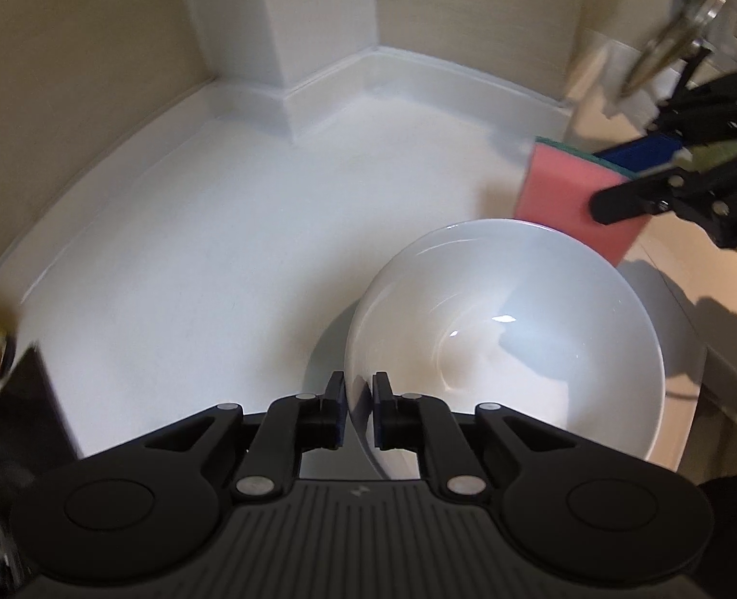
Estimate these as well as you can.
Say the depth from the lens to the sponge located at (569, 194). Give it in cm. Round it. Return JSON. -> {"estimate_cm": 16}
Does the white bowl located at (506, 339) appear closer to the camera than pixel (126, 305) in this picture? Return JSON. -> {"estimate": true}
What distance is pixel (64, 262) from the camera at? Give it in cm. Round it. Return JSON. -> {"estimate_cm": 30}
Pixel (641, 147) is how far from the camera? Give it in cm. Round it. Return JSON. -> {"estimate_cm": 14}
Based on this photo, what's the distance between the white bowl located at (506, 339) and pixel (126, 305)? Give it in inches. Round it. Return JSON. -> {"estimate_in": 12}
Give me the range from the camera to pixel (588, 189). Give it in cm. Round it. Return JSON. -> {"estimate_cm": 15}
